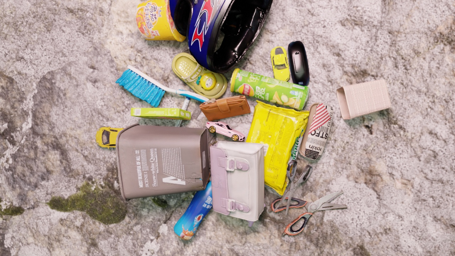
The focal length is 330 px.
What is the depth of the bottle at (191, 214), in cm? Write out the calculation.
Opposite edges: (211, 181), (176, 234)
Actual size parallel to the image plane ≈ 19.0 cm
Apparent size = √((211 - 176)² + (234 - 181)²) = 64 px
Depth = focal length × actual size / apparent size = 330 × 19.0 / 64 = 98.0 cm
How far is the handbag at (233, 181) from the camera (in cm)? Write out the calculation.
Opposite edges: (237, 142), (237, 218)
Actual size parallel to the image plane ≈ 20.6 cm
Apparent size = 218 - 142 = 76 px
Depth = focal length × actual size / apparent size = 330 × 20.6 / 76 = 89.4 cm
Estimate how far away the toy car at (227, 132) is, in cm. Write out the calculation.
Opposite edges: (206, 124), (245, 138)
Actual size parallel to the image plane ≈ 12.4 cm
Apparent size = √((245 - 206)² + (138 - 124)²) = 41 px
Depth = focal length × actual size / apparent size = 330 × 12.4 / 41 = 99.8 cm
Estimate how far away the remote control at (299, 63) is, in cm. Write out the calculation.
Opposite edges: (295, 41), (302, 85)
Actual size parallel to the image plane ≈ 13.0 cm
Apparent size = √((302 - 295)² + (85 - 41)²) = 45 px
Depth = focal length × actual size / apparent size = 330 × 13.0 / 45 = 95.3 cm
